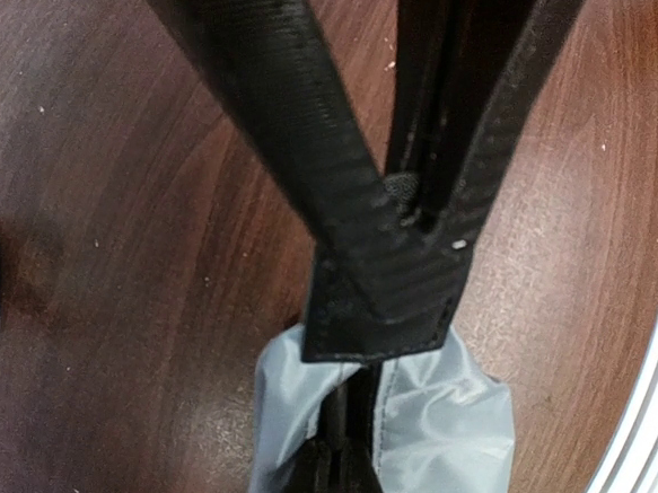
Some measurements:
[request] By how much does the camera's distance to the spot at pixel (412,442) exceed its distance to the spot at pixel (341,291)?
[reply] By about 3.0 centimetres.
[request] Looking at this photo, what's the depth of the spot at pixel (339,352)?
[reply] I'd say 6.9 centimetres.
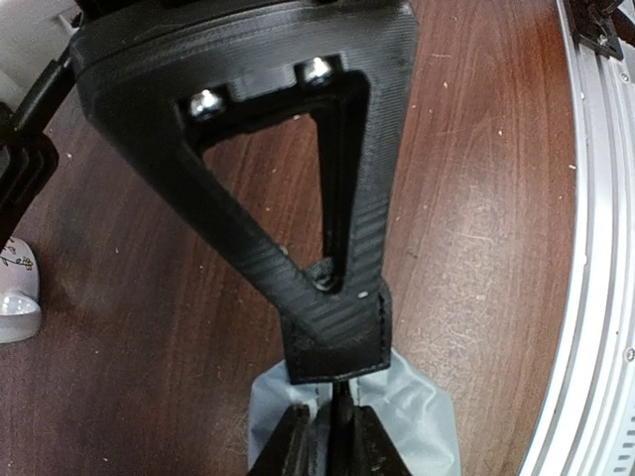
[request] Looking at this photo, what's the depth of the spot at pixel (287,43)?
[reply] I'd say 4.9 centimetres.
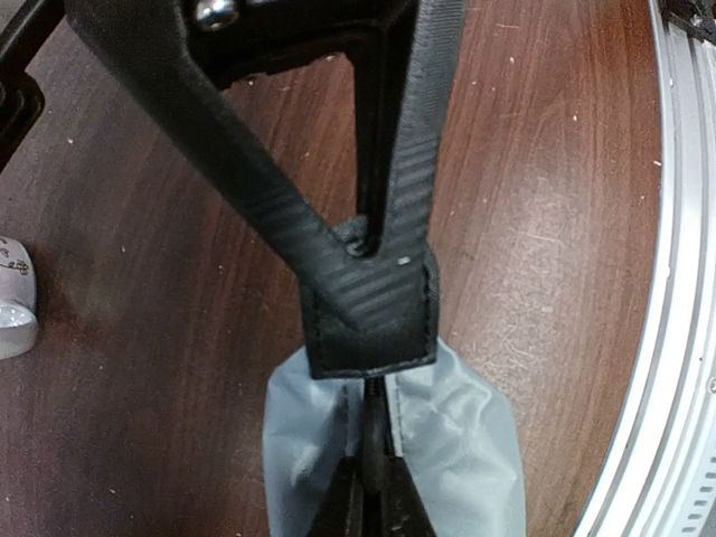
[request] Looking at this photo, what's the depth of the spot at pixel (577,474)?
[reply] I'd say 17.8 centimetres.
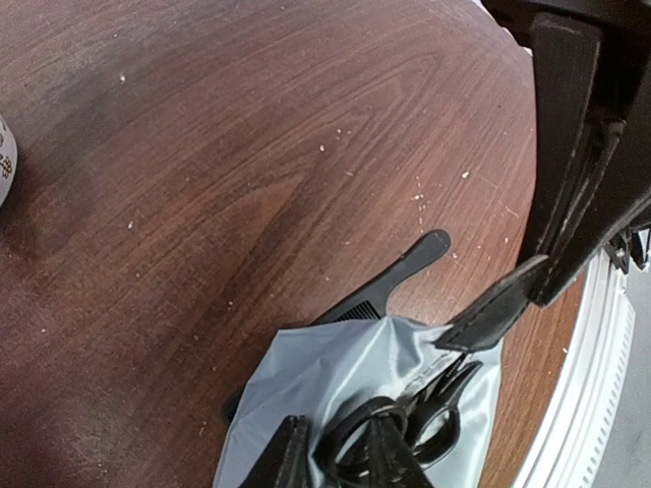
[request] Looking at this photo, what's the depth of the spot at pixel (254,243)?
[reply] I'd say 18.7 centimetres.
